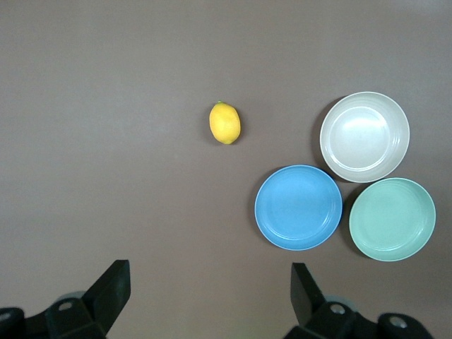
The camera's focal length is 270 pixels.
TCP correction for the lemon at <223, 119> - Right: 0.0 centimetres, then up: 13.4 centimetres
